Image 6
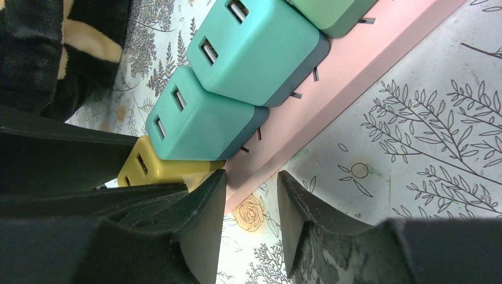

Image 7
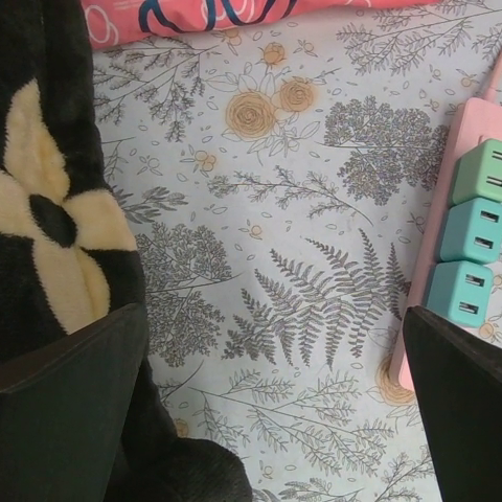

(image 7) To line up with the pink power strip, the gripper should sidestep right.
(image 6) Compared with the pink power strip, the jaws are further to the left in the image.
